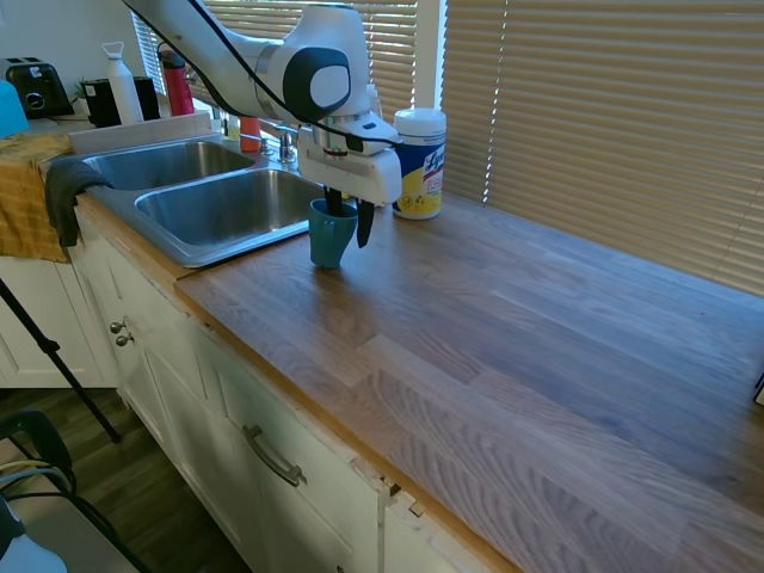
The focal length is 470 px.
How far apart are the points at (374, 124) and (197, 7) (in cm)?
24.8
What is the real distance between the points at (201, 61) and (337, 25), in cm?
16.8
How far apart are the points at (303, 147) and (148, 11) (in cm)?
30.4
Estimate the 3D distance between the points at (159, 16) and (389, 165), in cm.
31.2
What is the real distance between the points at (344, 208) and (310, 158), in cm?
9.7
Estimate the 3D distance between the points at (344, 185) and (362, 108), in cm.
12.1
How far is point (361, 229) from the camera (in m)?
0.754
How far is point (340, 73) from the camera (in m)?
0.570
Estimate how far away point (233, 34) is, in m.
0.584
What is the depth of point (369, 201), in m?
0.715
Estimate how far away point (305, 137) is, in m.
0.733
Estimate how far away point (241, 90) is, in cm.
57.4
